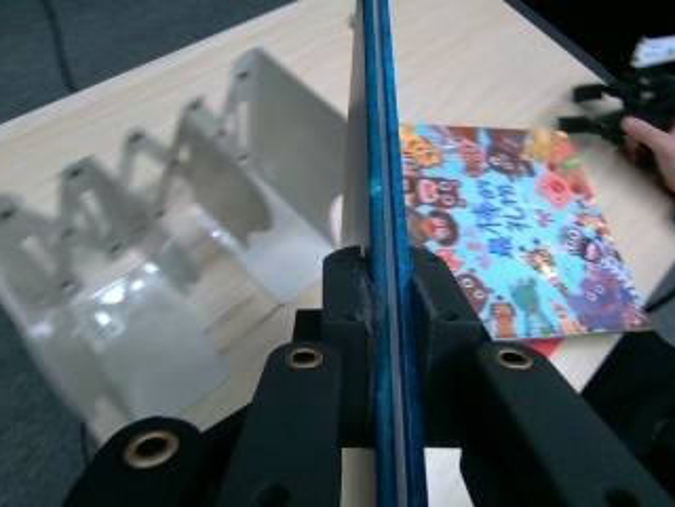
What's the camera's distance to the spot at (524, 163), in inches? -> About 22 inches.
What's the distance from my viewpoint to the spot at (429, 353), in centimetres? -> About 8 centimetres.
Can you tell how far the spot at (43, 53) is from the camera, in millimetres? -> About 1353 millimetres.
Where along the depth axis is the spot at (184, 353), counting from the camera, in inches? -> About 16 inches.
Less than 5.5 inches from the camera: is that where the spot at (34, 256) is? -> No.
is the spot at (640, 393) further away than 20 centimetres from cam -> Yes.
